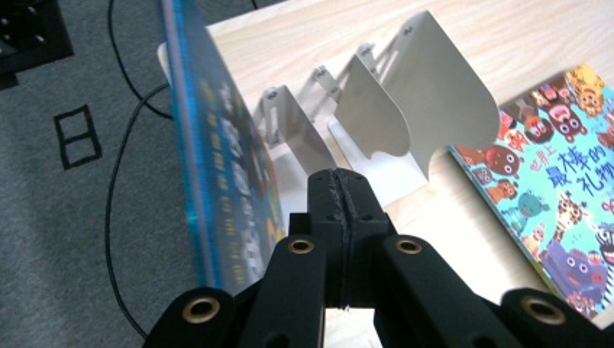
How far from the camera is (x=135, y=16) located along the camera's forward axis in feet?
3.982

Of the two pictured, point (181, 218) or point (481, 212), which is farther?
point (181, 218)

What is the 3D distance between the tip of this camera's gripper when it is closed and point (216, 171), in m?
0.051

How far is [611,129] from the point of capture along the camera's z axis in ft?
1.417

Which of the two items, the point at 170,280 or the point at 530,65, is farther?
the point at 170,280

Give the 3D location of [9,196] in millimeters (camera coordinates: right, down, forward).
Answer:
(-954, 71, 1000)

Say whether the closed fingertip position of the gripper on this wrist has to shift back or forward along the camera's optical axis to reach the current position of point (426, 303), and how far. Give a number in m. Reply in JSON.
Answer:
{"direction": "back", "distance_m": 0.059}

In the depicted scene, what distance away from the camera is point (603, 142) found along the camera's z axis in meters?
0.425

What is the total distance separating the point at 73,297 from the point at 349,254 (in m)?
1.162

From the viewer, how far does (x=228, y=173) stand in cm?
15.0

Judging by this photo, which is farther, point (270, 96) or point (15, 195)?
point (15, 195)

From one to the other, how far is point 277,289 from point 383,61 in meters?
0.336

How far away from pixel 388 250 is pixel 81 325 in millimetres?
1164

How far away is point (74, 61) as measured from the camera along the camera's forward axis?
3.747 feet

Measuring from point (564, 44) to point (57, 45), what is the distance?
1502 millimetres

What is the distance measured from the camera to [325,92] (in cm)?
33.8

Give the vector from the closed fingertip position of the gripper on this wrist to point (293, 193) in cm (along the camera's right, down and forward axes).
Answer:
(-2.7, 1.7, 29.2)

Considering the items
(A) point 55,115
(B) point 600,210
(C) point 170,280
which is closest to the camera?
(B) point 600,210

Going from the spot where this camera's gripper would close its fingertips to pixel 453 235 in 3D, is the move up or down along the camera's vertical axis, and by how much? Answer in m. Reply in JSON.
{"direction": "down", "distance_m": 0.073}

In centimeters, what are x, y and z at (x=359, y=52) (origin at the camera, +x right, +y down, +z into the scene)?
(5.0, -11.5, 29.7)

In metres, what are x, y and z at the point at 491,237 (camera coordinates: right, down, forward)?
(0.243, 0.083, 0.412)

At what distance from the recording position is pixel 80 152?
41.44 inches

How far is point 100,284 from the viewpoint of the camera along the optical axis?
3.109 ft

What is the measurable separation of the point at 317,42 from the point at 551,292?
1.518ft

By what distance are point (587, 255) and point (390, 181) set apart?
0.247 m

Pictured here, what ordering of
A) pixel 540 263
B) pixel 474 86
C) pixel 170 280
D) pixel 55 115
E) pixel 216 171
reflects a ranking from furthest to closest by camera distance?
pixel 55 115, pixel 170 280, pixel 540 263, pixel 474 86, pixel 216 171

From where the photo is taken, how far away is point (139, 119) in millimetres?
1098
